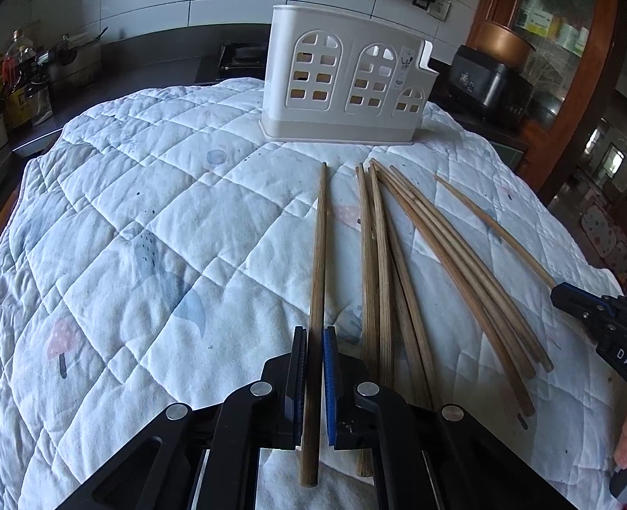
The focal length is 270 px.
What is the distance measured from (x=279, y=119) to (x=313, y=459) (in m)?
0.274

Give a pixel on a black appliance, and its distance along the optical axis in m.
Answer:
(491, 85), 0.641 m

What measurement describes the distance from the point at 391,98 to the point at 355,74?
0.054 metres

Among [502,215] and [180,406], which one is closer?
[180,406]

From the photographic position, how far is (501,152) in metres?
0.747

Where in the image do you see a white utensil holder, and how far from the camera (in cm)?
(344, 80), 22.9 cm

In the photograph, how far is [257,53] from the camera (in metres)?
0.555

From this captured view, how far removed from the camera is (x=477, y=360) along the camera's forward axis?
0.461 feet

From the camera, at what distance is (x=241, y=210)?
7.38 inches

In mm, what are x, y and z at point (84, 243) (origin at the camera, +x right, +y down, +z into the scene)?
(-165, -11, 147)

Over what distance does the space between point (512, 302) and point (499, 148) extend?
0.845 m

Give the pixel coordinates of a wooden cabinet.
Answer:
[580,45]

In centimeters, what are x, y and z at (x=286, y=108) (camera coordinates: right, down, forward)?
(-2.7, -14.4, 24.2)

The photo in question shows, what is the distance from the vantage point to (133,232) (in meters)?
0.160

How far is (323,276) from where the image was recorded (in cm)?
15.6

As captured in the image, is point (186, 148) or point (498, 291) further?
point (186, 148)

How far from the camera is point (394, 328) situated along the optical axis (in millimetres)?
145

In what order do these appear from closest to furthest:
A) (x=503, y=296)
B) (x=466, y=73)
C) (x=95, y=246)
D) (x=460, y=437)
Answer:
(x=460, y=437), (x=95, y=246), (x=503, y=296), (x=466, y=73)

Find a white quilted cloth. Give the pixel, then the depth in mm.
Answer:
(135,245), 153 mm

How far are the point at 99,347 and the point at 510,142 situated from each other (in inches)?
43.66

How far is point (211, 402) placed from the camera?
4.15 inches
